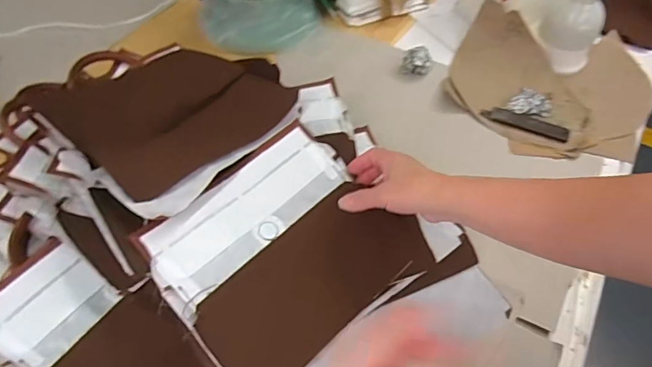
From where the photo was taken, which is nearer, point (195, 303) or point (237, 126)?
point (195, 303)

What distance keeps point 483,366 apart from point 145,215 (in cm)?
40.1

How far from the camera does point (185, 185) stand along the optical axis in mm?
505

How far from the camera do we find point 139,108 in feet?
1.88

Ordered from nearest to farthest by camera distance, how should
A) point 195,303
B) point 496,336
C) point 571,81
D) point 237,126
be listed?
point 195,303, point 496,336, point 237,126, point 571,81

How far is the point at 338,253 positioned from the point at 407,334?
123mm

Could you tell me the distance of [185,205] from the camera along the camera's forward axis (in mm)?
497

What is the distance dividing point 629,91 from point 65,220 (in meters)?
0.83

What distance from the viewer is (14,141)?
0.55 meters

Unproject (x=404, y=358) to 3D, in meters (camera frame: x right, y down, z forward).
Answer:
(0.089, 0.199, 0.521)

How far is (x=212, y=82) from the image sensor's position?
24.74 inches

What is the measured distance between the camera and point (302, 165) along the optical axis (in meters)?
0.56

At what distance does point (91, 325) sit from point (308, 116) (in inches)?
13.71

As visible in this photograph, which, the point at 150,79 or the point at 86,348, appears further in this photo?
the point at 150,79

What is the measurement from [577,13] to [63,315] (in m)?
0.81

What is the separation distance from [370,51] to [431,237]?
0.39 meters

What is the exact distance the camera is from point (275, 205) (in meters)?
0.54

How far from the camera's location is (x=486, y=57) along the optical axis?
76.6 cm

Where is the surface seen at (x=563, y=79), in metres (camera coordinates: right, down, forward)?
(0.389, -0.171, 0.740)

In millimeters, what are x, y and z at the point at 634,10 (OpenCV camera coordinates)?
(562, -316, 818)

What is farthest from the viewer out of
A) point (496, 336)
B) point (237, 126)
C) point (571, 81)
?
point (571, 81)

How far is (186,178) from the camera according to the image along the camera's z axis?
20.00 inches

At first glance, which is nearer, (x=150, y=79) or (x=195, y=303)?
(x=195, y=303)
